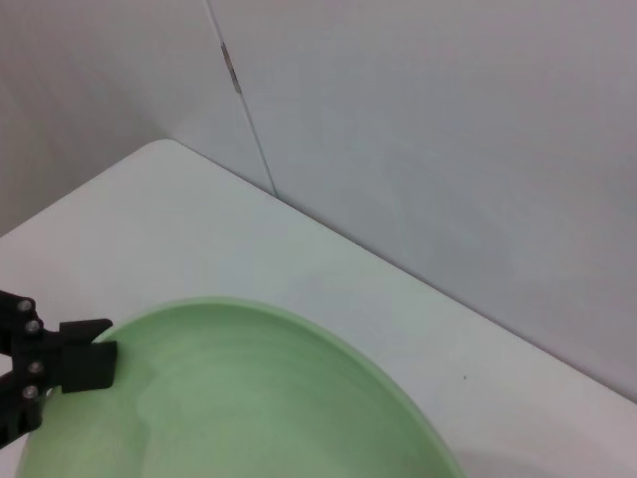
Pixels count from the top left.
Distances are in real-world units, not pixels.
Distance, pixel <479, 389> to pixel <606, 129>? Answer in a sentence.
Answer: It's about 20.9 centimeters.
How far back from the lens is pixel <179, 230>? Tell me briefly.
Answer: Depth: 64.5 centimeters.
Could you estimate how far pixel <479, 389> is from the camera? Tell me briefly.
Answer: About 44.7 centimeters.
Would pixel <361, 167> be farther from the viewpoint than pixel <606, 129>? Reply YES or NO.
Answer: YES
